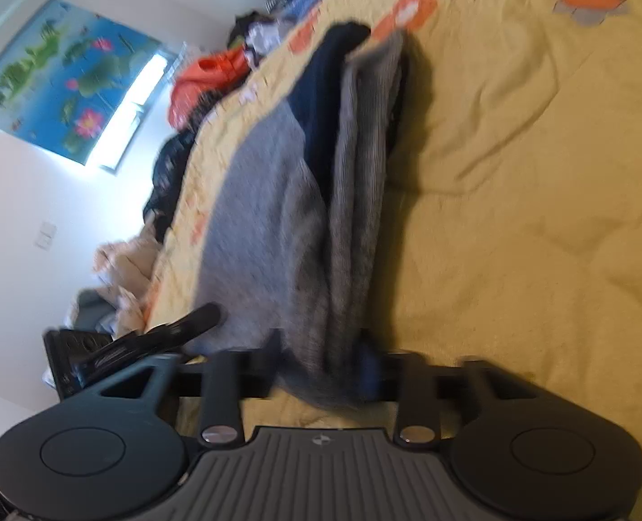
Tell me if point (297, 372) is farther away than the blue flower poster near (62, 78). No.
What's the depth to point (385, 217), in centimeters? The camera sees point (385, 217) at a depth of 17.4 cm.
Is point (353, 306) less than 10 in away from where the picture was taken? Yes.
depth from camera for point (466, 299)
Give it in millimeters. The estimated depth of point (466, 299) from the camera is 120 mm.
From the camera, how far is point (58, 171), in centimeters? The camera is separated from point (58, 171) by 167.9 cm.
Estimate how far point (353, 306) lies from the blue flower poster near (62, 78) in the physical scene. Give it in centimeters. In the real scene, the blue flower poster near (62, 78) and point (353, 306) are separated by 274.1 cm, point to point.
